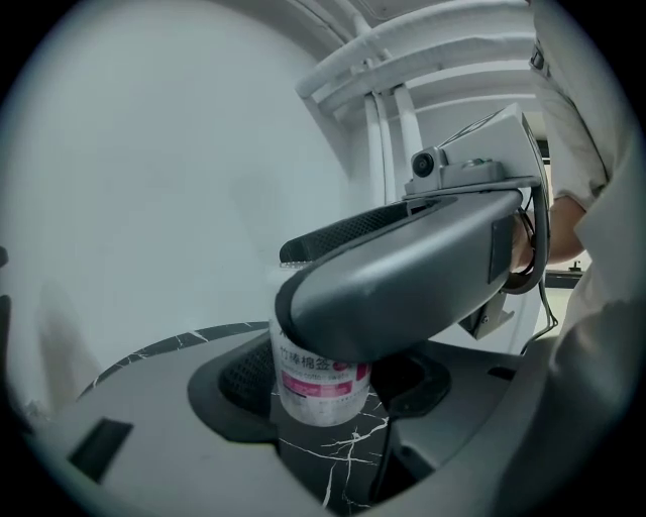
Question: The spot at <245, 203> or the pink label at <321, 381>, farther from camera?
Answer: the spot at <245, 203>

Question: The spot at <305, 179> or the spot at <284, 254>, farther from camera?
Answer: the spot at <305, 179>

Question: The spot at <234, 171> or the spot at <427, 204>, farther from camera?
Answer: the spot at <234, 171>

